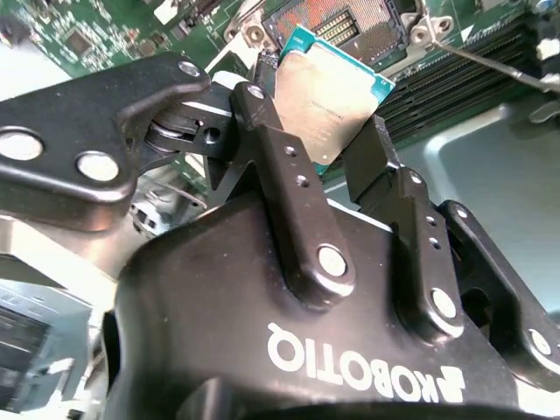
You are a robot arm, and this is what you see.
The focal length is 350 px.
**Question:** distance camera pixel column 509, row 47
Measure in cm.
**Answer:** 18.0 centimeters

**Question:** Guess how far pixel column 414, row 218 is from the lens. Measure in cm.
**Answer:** 8.6 centimeters

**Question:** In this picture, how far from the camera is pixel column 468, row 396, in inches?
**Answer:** 2.4 inches

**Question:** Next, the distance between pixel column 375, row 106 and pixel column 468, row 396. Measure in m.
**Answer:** 0.104 meters

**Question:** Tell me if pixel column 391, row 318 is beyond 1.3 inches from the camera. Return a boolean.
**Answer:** true

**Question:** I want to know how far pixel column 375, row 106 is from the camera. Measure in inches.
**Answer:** 5.3 inches

